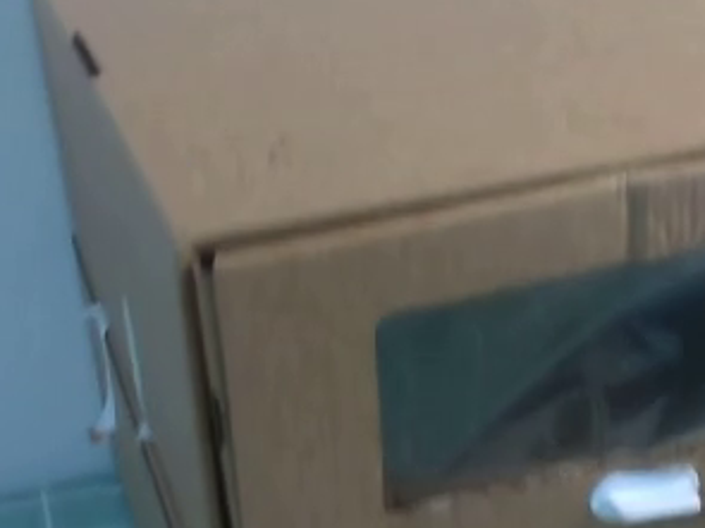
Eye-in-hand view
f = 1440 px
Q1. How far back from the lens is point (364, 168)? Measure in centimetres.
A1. Approximately 43 cm.

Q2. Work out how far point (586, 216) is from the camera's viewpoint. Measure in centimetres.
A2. Approximately 43 cm.

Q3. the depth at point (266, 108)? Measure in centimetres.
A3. Approximately 48 cm.

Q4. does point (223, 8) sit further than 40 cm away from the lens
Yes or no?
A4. Yes.

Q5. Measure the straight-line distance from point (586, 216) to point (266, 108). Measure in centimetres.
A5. Approximately 12 cm.

